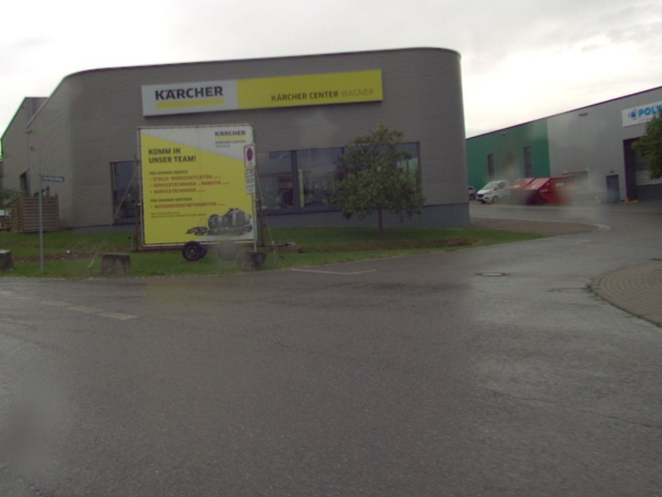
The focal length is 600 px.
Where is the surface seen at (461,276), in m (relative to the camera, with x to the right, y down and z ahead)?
(2.90, 0.59, 13.90)

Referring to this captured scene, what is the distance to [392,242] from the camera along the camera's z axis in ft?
84.5

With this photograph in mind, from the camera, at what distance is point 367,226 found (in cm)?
3029

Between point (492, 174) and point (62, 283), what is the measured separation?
187 feet

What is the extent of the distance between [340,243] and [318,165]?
2621 centimetres

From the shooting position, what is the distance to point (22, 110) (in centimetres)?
4368

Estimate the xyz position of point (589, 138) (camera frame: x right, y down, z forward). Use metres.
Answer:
(21.39, -8.96, 51.60)

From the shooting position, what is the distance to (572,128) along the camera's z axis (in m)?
53.1

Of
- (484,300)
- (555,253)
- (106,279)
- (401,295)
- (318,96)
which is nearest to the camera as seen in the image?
(484,300)

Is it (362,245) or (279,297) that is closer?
(279,297)

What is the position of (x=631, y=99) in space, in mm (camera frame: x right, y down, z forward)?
(22858, -11149, 47331)

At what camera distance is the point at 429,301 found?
10222 mm

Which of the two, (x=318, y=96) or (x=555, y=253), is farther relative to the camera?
(x=318, y=96)

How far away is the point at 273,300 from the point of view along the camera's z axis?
34.0 feet

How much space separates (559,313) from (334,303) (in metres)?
3.37

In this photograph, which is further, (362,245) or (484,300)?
(362,245)

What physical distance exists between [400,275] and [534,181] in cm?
4092

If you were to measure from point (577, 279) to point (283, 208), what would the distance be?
19.0 metres

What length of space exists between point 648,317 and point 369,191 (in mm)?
17048

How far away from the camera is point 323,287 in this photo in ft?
39.5

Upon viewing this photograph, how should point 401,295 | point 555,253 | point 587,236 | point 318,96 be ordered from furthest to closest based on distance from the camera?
1. point 318,96
2. point 587,236
3. point 555,253
4. point 401,295

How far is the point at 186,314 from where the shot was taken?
1872 centimetres

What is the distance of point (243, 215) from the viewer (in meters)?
18.8
